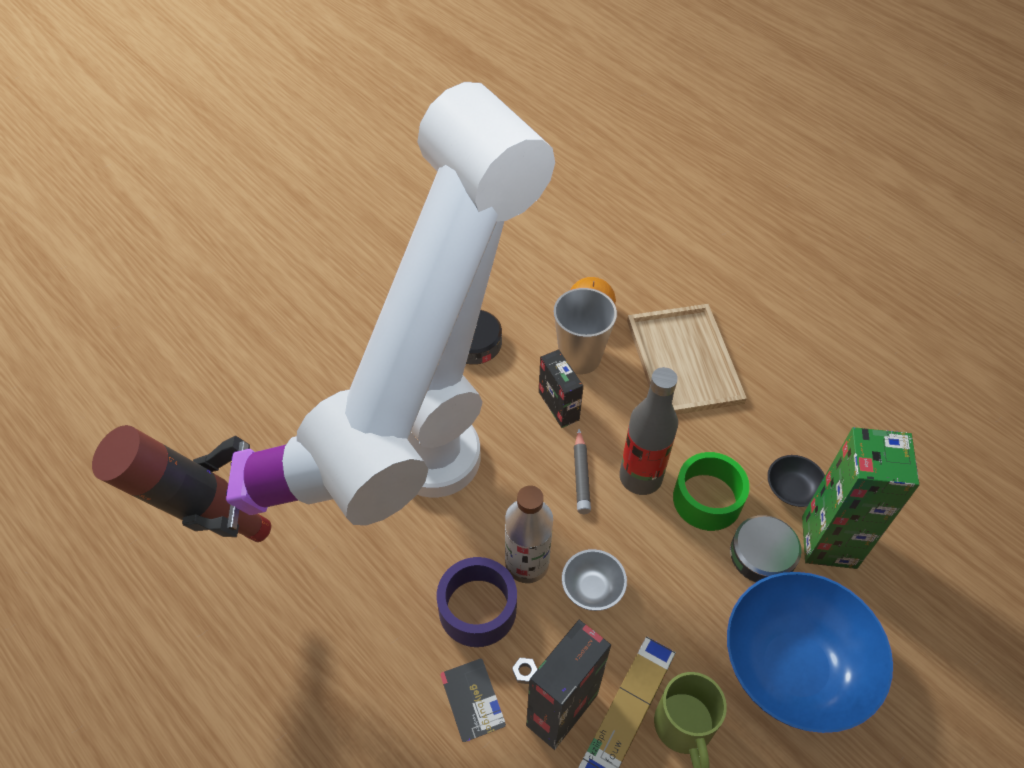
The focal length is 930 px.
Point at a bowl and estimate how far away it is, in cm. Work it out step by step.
Position in the image: (594, 580)
Edges: (571, 557), (616, 602)
Size in the image = sqrt((616 - 571)^2 + (602 - 557)^2) = 64 px
Actual size ≈ 7.9 cm
Distance = focal length * actual size / size in the image = 930 * 7.9 / 64 = 114.8 cm
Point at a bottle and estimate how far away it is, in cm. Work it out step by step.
Position in the image: (650, 436)
Edges: (629, 424), (674, 437)
Size in the image = sqrt((674 - 629)^2 + (437 - 424)^2) = 47 px
Actual size ≈ 5.8 cm
Distance = focal length * actual size / size in the image = 930 * 5.8 / 47 = 114.8 cm
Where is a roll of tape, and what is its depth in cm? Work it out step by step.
Position in the image: (470, 574)
Edges: (477, 557), (477, 646)
Size in the image = 646 - 557 = 89 px
Actual size ≈ 10.6 cm
Distance = focal length * actual size / size in the image = 930 * 10.6 / 89 = 110.8 cm
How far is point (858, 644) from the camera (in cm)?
112.1
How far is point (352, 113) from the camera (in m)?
1.719
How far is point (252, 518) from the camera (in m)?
1.076
